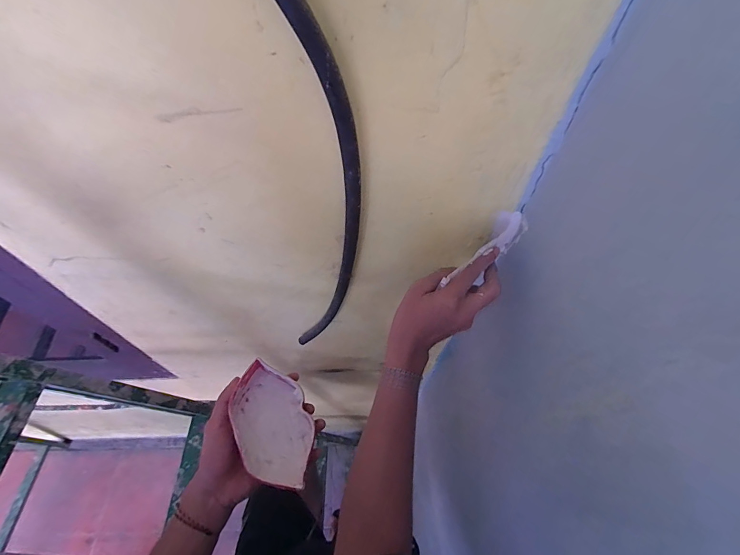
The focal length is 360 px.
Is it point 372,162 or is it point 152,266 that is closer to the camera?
point 372,162

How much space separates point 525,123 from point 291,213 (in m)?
0.26

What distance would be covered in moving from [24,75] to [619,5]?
45.0cm

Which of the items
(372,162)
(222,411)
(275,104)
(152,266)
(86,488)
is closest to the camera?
(275,104)

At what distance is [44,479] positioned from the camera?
1.31m

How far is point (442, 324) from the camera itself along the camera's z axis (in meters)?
0.41

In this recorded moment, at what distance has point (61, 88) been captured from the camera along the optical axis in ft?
0.95

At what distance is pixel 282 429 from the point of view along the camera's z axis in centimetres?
45.0

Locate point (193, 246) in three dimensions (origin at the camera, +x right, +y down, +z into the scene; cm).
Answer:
(-22.7, -4.0, 46.0)

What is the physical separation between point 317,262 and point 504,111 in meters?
0.30

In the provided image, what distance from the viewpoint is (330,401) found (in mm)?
1055

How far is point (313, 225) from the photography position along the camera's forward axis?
44.1 cm

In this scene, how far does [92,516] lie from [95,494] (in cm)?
7.5

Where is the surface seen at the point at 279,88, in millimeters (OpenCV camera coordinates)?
(-75, -157, 298)

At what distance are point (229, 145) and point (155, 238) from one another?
18.4 cm

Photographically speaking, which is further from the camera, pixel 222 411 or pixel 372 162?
pixel 222 411

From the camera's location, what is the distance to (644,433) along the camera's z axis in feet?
1.05

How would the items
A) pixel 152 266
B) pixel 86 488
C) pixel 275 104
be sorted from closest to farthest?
1. pixel 275 104
2. pixel 152 266
3. pixel 86 488

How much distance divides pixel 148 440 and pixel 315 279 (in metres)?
1.45

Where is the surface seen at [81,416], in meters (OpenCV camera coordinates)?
(-1.043, 0.501, 1.292)

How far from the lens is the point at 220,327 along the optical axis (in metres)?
0.67

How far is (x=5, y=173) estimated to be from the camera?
36.2cm

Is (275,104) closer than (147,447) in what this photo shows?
Yes
